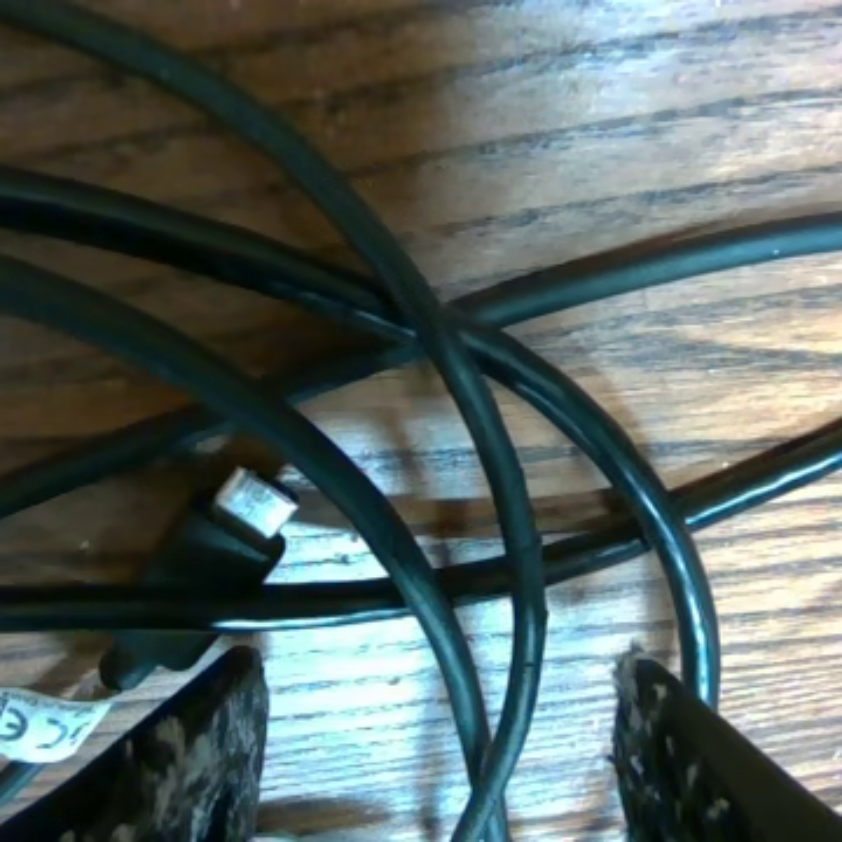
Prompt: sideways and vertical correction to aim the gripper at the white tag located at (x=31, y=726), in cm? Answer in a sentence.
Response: Adjust 4.9 cm to the left and 0.0 cm down.

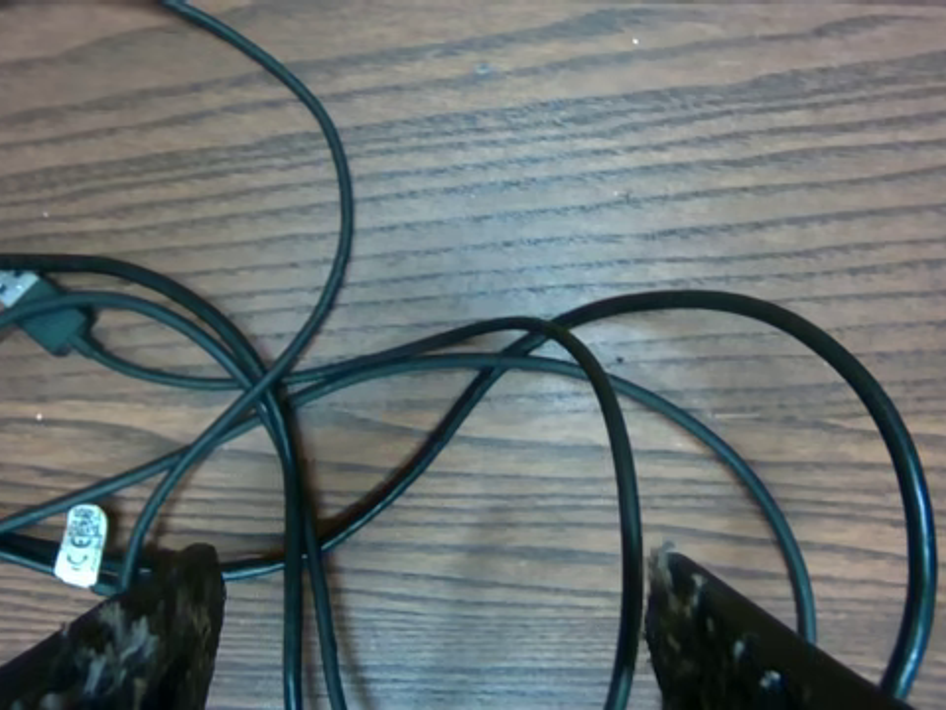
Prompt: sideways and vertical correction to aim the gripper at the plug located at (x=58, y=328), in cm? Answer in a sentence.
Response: Adjust 10.7 cm to the left and 0.1 cm up.

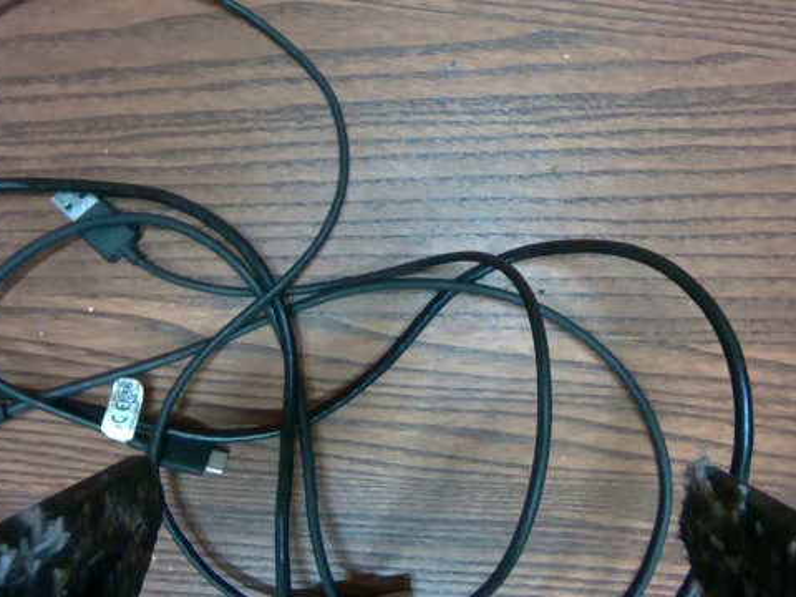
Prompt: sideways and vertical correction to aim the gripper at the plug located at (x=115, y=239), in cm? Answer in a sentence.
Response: Adjust 11.2 cm to the left and 0.7 cm up.

